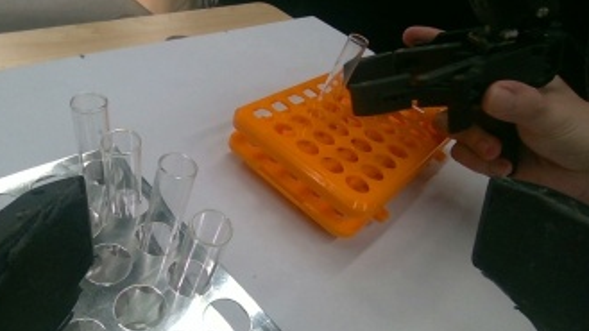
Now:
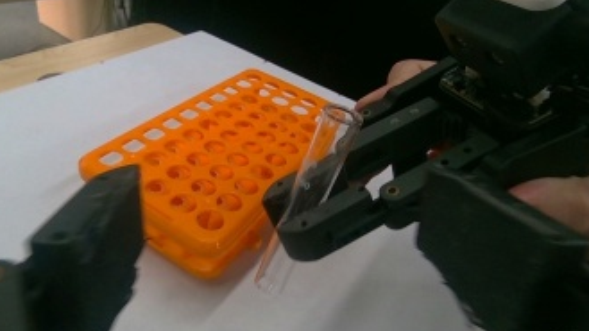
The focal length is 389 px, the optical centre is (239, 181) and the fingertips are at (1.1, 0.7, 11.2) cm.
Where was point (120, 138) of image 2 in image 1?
[268, 98]
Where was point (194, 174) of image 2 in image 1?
[337, 141]
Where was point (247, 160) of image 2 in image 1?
[384, 138]
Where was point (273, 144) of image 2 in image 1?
[404, 129]
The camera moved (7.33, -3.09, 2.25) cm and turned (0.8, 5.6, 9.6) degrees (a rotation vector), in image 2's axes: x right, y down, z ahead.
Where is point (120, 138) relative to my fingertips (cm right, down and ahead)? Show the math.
In image 1: (268, 98)
Lens distortion: small
Without the rotation = (268, 98) rotated by (-0.8, -5.6, -9.6) degrees = (216, 103)
Parallax in x = 216 - 120 = 96 px
Pixels from centre = 216 - 239 = -23 px
Depth = (focal length * move right - pixels from centre * move ahead) / parallax = (389 * 7.33 - (-23) * 2.25) / 96 = (2851.37 - (-51.75)) / 96 = 2903.12 / 96 = 30.2 cm
Right of the camera = (x - centre x) * depth / focal length = (120 - 239) * 30.2 / 389 = -9.2 cm
Down from the camera = (y - centre y) * depth / focal length = (138 - 181) * 30.2 / 389 = -3.3 cm
Offset = (right, down, depth) - fingertips = (-9.2, -3.3, 30.2) - (1.1, 0.7, 11.2) = (-10.3, -4.0, 19.0) cm
Would the fingertips close on that exact spot? no
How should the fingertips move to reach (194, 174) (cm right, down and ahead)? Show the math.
In image 1: (337, 141)
Lens distortion: small
Without the rotation = (337, 141) rotated by (-0.8, -5.6, -9.6) degrees = (290, 135)
Parallax in x = 290 - 194 = 96 px
Pixels from centre = 290 - 239 = 51 px
Depth = (focal length * move right - pixels from centre * move ahead) / parallax = (389 * 7.33 - 51 * 2.25) / 96 = (2851.37 - 114.75) / 96 = 2736.62 / 96 = 28.5 cm
Right of the camera = (x - centre x) * depth / focal length = (194 - 239) * 28.5 / 389 = -3.3 cm
Down from the camera = (y - centre y) * depth / focal length = (174 - 181) * 28.5 / 389 = -0.5 cm
Offset = (right, down, depth) - fingertips = (-3.3, -0.5, 28.5) - (1.1, 0.7, 11.2) = (-4.4, -1.2, 17.3) cm
Would the fingertips close on that exact spot? no
